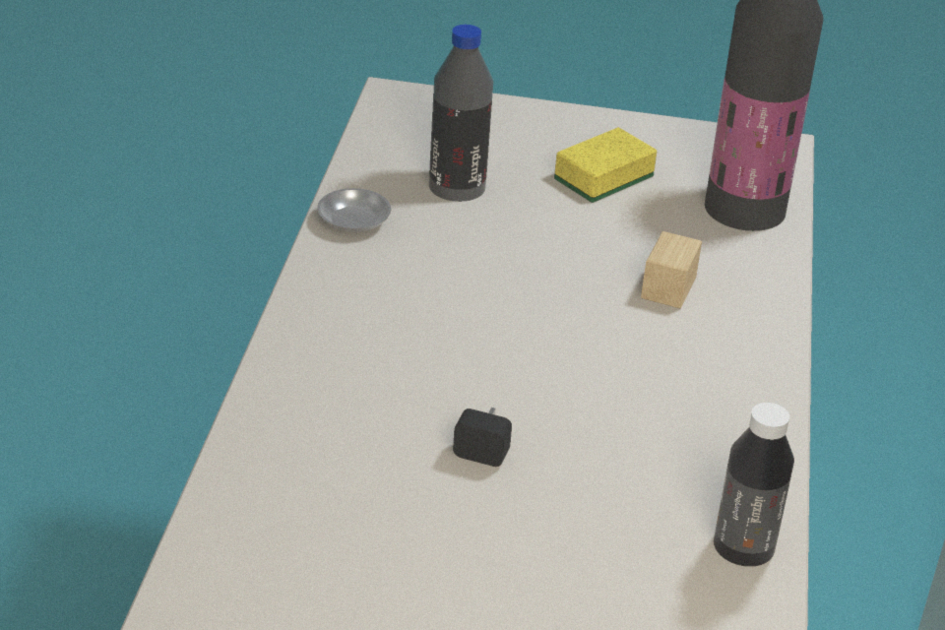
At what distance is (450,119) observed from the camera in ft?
6.003

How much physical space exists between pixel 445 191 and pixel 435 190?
0.014 m

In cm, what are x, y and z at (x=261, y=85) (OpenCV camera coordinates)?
(-44.1, -48.0, 369.4)

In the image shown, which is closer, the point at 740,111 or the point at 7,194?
the point at 740,111

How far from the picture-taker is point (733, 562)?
146.1cm

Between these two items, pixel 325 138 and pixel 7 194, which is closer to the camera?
pixel 7 194

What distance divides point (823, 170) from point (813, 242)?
27.1 cm

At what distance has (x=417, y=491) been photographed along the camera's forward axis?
1.511 m

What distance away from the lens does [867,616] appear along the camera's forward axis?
8.338 feet

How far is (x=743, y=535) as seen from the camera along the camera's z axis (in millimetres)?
1441

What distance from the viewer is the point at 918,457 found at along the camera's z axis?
2.837m

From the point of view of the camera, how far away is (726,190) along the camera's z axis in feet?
6.090

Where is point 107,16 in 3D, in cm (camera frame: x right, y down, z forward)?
(-80.5, -66.0, 390.4)

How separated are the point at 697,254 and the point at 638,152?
0.205 meters

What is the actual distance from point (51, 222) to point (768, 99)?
1805 mm

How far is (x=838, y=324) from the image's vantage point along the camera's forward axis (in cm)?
312.0

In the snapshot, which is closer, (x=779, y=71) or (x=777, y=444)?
(x=777, y=444)
